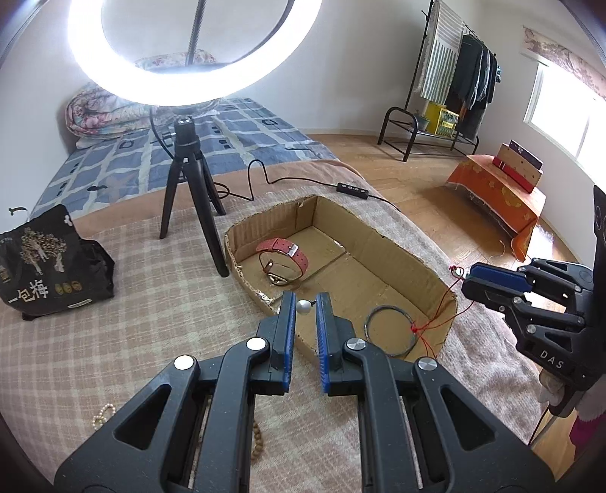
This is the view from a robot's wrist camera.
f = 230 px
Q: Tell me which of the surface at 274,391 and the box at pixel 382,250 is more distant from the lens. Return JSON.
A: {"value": "box at pixel 382,250"}
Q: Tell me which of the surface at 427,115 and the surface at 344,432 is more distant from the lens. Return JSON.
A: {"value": "surface at 427,115"}
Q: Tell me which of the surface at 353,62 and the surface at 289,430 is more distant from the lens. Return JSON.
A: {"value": "surface at 353,62"}
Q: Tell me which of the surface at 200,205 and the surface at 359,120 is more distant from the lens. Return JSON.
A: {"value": "surface at 359,120"}
